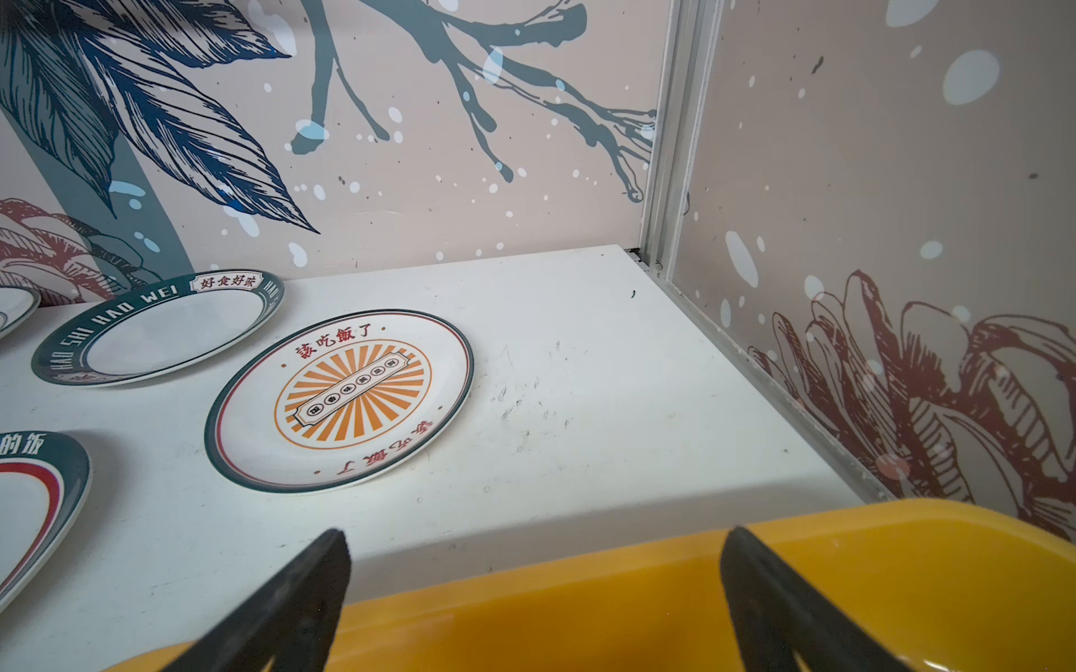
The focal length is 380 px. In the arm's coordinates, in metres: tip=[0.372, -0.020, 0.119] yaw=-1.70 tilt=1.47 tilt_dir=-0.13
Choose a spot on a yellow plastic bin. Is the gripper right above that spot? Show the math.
Yellow plastic bin: at (950, 579)
Going straight down, the gripper lands at: (534, 641)
Gap right in the picture ≈ 0.159 m
Gap up in the picture ≈ 0.018 m
Picture right, in the arm's axes = (cos(yaw), sin(yaw)) = (cos(-1.70), sin(-1.70)) = (-0.129, -0.992)
Picture up, in the arm's axes = (-sin(yaw), cos(yaw)) = (0.992, -0.129)
Move = gap right * picture right + gap up * picture up = 0.159 * (-0.129, -0.992) + 0.018 * (0.992, -0.129) = (-0.003, -0.160) m
Goal = tip + move = (0.372, -0.020) + (-0.003, -0.160) = (0.369, -0.180) m
Distance to move = sqrt((-0.003)^2 + (-0.160)^2) = 0.160 m
Lined up (within 0.02 m)? 0.160 >= 0.02, so no
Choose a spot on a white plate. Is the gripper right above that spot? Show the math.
White plate: at (345, 397)
Going straight down, the gripper lands at: (534, 641)
Gap right in the picture ≈ -0.145 m
Gap up in the picture ≈ 0.169 m
Picture right, in the arm's axes = (cos(yaw), sin(yaw)) = (cos(-1.70), sin(-1.70)) = (-0.129, -0.992)
Picture up, in the arm's axes = (-sin(yaw), cos(yaw)) = (0.992, -0.129)
Move = gap right * picture right + gap up * picture up = -0.145 * (-0.129, -0.992) + 0.169 * (0.992, -0.129) = (0.186, 0.122) m
Goal = tip + move = (0.372, -0.020) + (0.186, 0.122) = (0.558, 0.102) m
Distance to move = sqrt(0.186^2 + 0.122^2) = 0.222 m
Lined up (within 0.02 m)? 0.222 >= 0.02, so no
